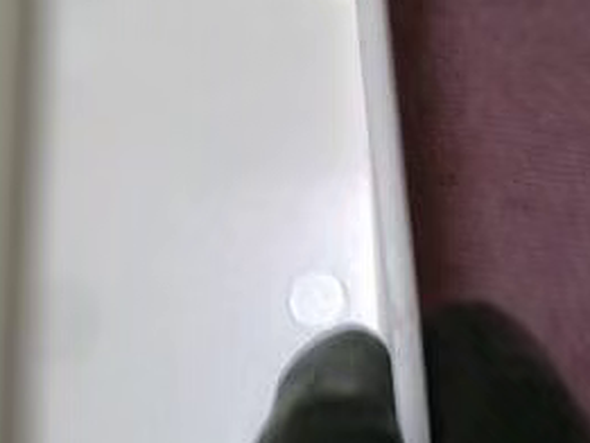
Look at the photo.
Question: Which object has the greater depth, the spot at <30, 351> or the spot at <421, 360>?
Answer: the spot at <30, 351>

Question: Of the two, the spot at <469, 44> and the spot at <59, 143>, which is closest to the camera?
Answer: the spot at <469, 44>

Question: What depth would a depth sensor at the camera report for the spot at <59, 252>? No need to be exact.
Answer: 6 inches

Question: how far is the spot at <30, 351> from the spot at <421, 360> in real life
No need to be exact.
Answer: 3 inches

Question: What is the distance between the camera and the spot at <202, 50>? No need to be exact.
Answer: 6 inches

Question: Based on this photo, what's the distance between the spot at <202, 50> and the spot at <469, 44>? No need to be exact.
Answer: 2 inches

